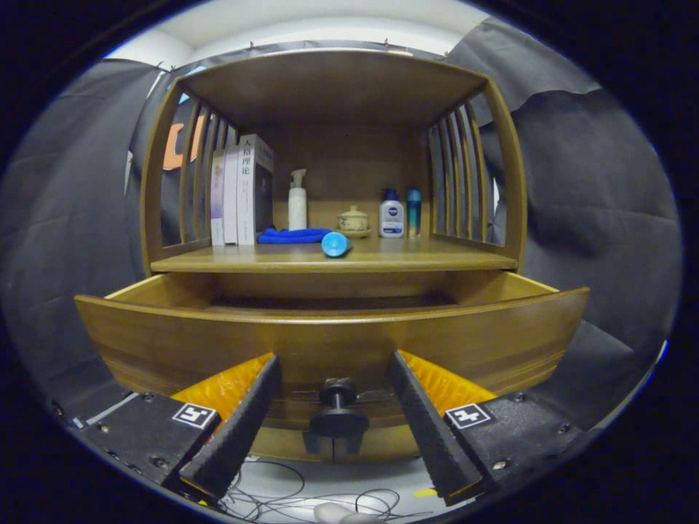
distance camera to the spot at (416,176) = 583 millimetres
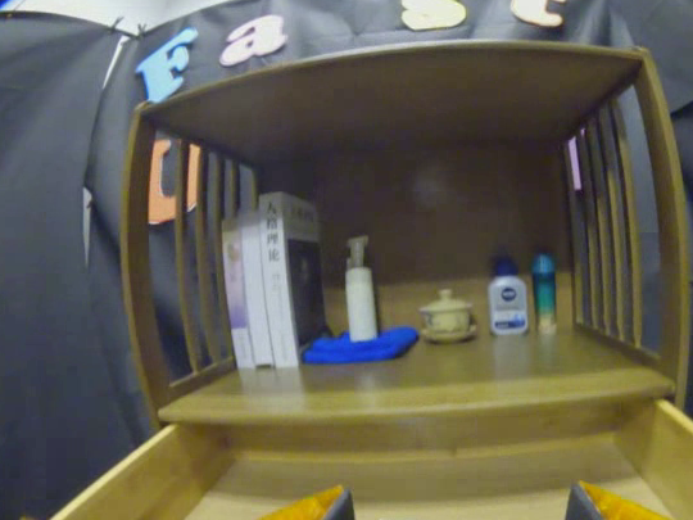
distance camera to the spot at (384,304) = 689 millimetres
